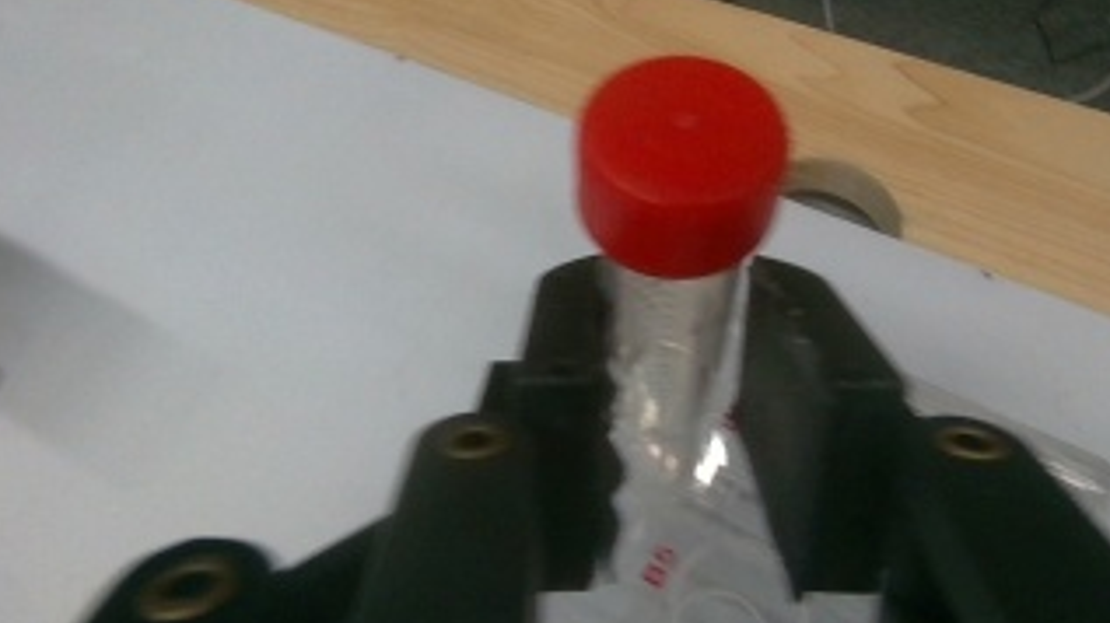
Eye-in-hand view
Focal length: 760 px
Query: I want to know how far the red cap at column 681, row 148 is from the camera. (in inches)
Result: around 2.4 in
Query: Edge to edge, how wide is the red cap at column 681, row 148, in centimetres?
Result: around 1.6 cm
